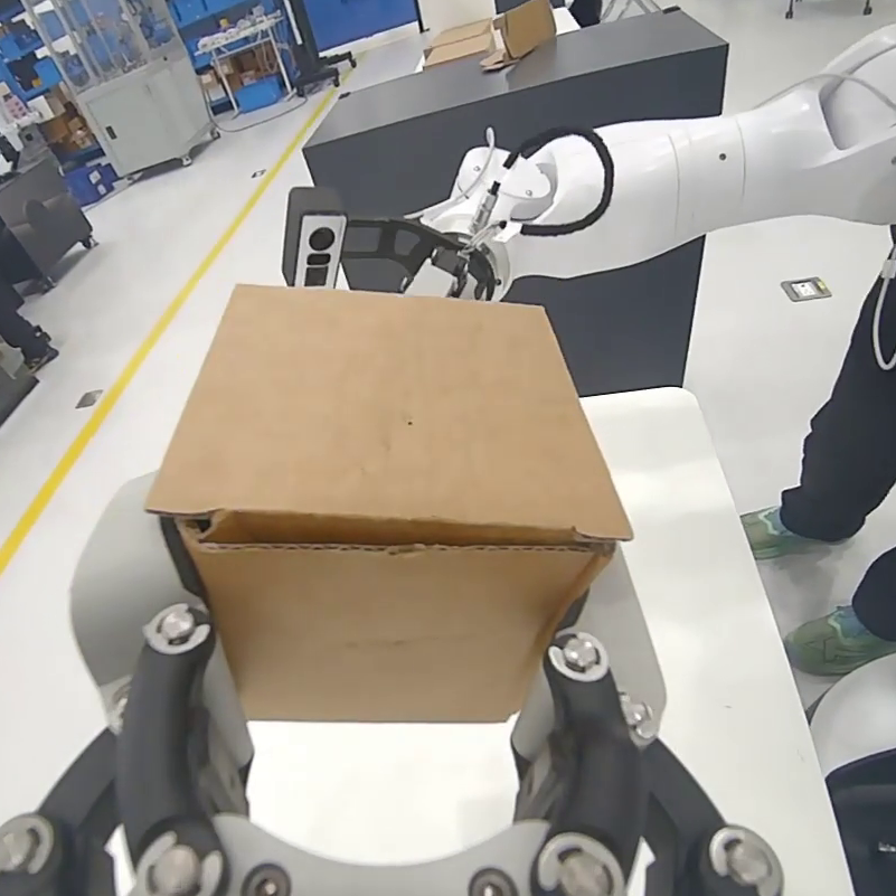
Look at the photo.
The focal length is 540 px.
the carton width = 82 mm.
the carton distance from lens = 106 mm.
